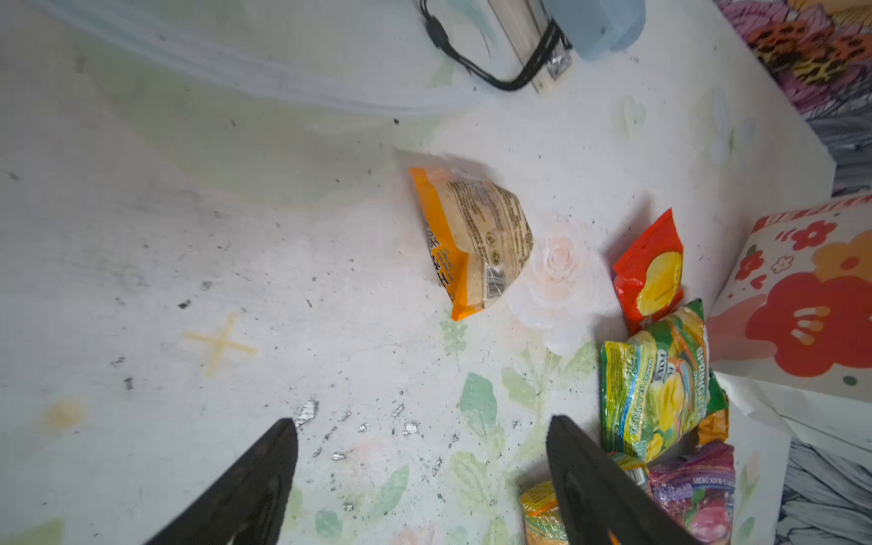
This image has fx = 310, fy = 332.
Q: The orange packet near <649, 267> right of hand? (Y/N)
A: Y
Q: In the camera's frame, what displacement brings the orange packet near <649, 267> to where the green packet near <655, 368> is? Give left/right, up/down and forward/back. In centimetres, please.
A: 0.1 to the right, then 8.2 down, then 0.5 back
